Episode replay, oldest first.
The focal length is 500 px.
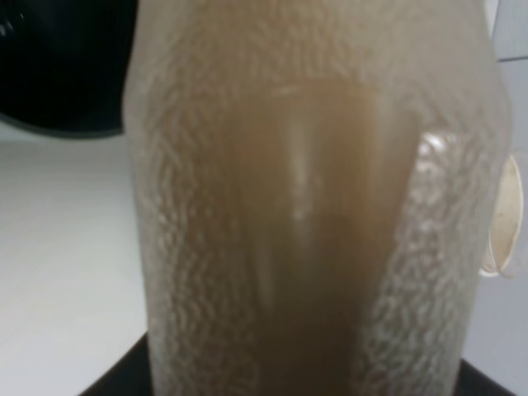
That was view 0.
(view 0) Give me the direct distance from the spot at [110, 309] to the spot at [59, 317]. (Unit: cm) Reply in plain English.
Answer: 2.2 centimetres or so.
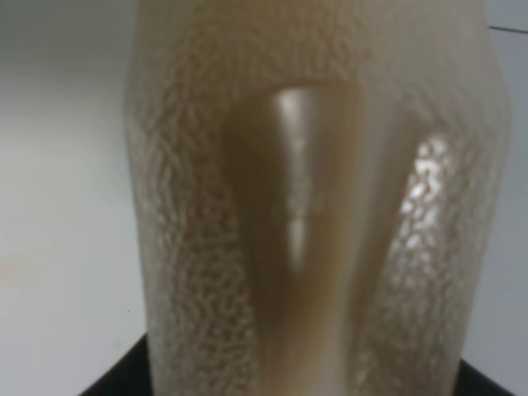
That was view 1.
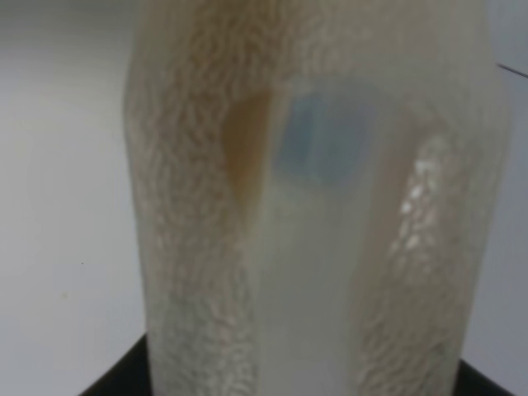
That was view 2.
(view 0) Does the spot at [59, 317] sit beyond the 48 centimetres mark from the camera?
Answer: No.
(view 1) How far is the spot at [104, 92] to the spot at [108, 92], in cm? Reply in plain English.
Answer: roughly 0.2 centimetres
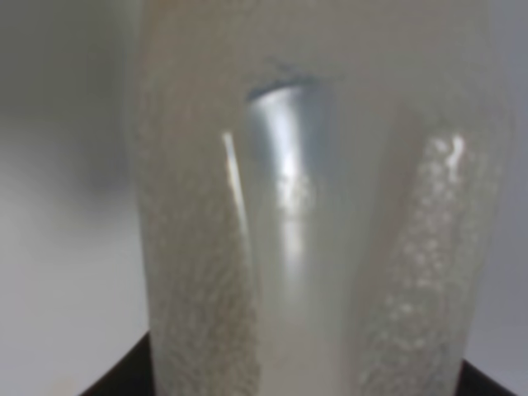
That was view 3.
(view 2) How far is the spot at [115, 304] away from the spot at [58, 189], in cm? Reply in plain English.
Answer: It comes to 9.5 centimetres.
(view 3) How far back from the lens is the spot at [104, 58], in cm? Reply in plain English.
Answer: Looks like 26.5 centimetres.
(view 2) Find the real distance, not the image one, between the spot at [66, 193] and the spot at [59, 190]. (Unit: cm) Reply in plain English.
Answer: Looks like 0.4 centimetres.
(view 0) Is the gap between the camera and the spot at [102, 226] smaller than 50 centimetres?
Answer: Yes.
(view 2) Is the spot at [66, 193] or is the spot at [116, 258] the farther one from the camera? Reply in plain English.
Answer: The spot at [116, 258], I'd say.
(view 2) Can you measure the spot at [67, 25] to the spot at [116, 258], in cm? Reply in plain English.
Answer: That's roughly 13.1 centimetres.
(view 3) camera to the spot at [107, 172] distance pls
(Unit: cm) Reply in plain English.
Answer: Looks like 26.9 centimetres.
